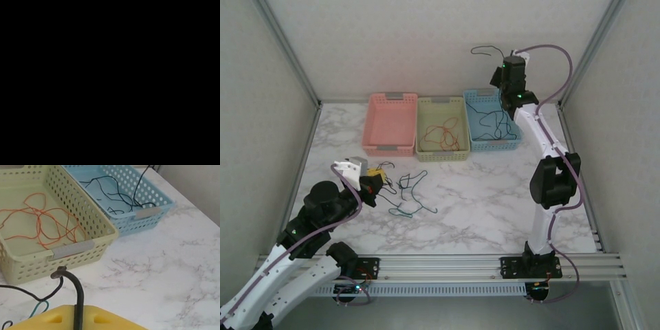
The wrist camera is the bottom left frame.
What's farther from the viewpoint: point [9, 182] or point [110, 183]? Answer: point [110, 183]
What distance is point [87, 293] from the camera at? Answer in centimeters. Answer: 47.2 centimeters
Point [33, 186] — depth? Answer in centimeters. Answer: 62.8 centimeters
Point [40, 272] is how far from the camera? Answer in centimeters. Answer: 43.4 centimeters
